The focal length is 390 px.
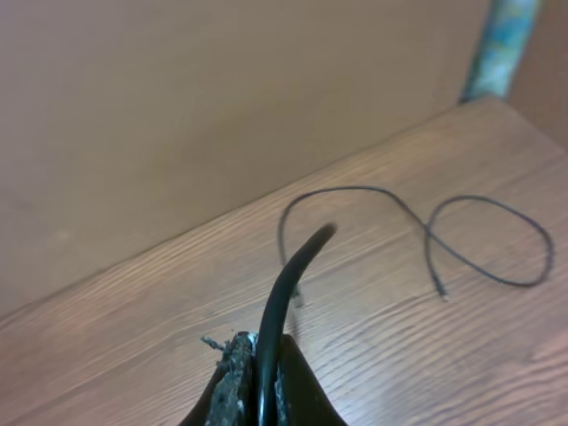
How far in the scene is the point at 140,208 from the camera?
0.550 m

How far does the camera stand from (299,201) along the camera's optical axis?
627 millimetres

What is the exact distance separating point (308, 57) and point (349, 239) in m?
0.262

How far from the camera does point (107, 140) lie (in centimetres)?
44.8

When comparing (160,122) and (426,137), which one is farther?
(426,137)

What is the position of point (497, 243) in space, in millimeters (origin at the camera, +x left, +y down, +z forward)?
(-293, 41, 534)

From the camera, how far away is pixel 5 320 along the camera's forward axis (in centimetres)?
59.8

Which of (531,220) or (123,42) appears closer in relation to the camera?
(123,42)

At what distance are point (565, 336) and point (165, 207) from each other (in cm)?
54.3

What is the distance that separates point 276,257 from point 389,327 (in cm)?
18.8

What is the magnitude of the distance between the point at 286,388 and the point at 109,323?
0.588 metres

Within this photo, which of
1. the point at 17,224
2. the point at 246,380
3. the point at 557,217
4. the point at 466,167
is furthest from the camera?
the point at 466,167

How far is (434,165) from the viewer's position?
0.618 metres

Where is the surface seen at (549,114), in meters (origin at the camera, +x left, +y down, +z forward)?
(-0.409, -0.152, 0.598)

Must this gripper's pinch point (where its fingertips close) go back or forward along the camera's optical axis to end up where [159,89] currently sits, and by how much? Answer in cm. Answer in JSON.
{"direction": "forward", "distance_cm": 33.4}

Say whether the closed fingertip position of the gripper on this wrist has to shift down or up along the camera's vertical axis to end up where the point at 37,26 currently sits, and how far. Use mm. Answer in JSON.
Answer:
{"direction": "up", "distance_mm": 201}

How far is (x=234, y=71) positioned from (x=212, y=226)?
0.877 feet

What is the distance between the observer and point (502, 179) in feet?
1.917

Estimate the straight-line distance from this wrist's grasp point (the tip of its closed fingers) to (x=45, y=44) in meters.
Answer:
0.384

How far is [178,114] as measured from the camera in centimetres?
46.3

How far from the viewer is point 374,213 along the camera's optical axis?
0.590m

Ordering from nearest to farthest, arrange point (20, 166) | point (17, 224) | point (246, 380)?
point (246, 380)
point (20, 166)
point (17, 224)

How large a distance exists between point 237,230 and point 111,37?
33.4 cm

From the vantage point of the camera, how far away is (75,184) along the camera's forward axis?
473 mm

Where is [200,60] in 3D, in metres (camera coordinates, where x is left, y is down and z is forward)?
(0.093, -0.170, 0.424)

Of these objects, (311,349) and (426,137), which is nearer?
(311,349)

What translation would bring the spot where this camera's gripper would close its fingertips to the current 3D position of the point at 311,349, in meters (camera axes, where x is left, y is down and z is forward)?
(-0.039, 0.144, 0.407)
